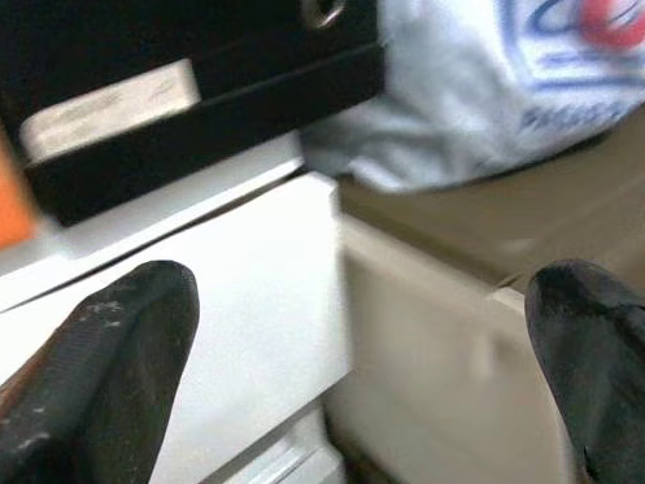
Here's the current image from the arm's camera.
Input: Is point 553,187 further back in the scene than point 218,195?
1) Yes
2) No
Output: 1
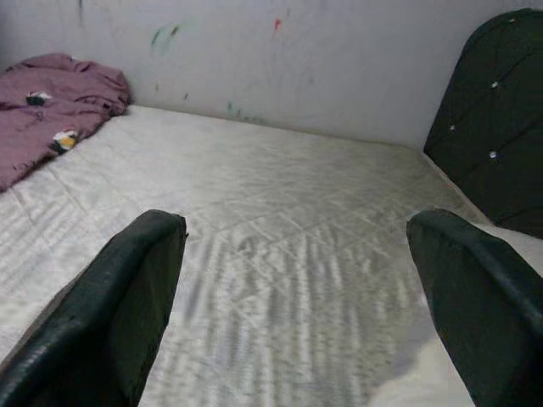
Input: Is point 135,109 further back in the scene than point 492,71?
1) No
2) Yes
Output: 2
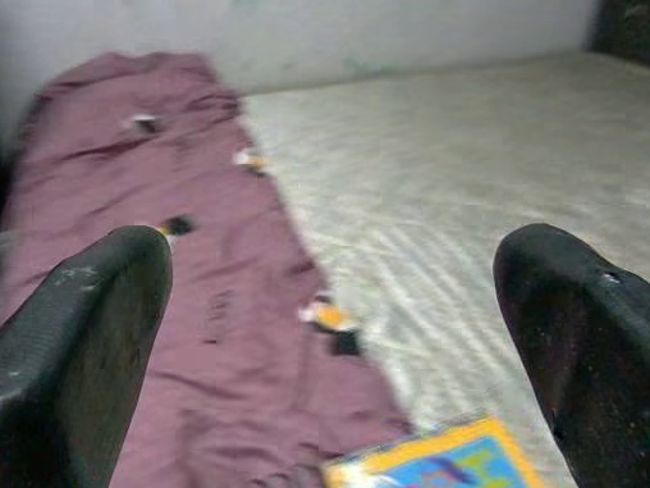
Input: Is point 154,196 further back in the scene than point 500,263?
1) Yes
2) No
Output: 1
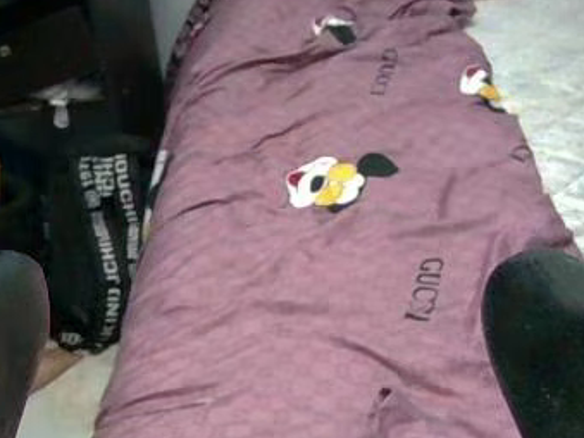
Input: Is point 545,118 further back in the scene than point 83,259?
1) Yes
2) No
Output: 2
